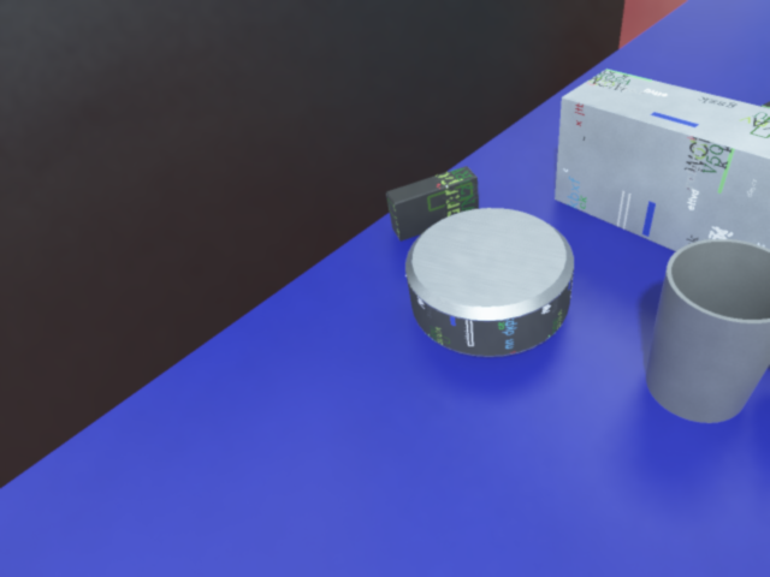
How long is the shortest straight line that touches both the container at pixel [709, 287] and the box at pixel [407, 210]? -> 14.3 centimeters
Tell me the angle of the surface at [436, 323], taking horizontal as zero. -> 90°
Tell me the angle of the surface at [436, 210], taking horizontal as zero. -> 90°
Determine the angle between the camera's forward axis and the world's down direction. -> 47°
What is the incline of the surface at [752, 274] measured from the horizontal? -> 88°
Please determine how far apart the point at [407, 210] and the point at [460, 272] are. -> 8.0 centimeters
